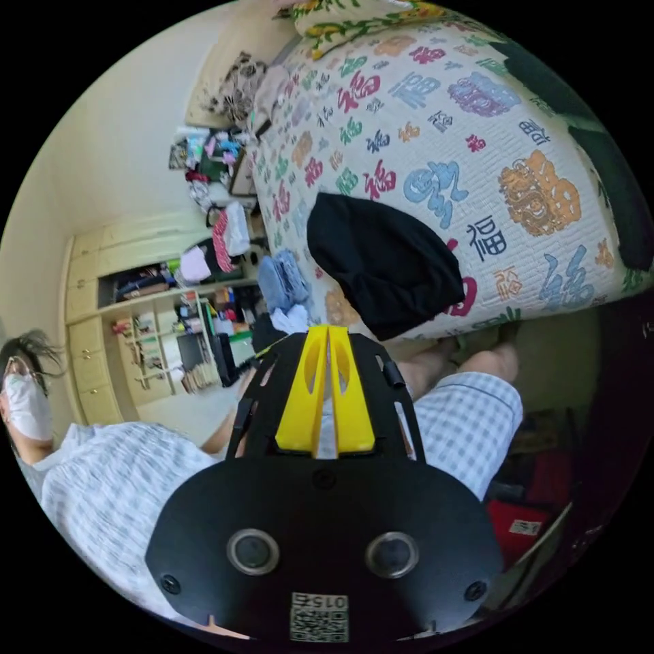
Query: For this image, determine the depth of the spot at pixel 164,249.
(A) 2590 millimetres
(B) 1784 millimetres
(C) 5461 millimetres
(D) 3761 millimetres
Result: (B) 1784 millimetres
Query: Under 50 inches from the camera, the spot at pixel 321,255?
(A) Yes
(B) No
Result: (A) Yes
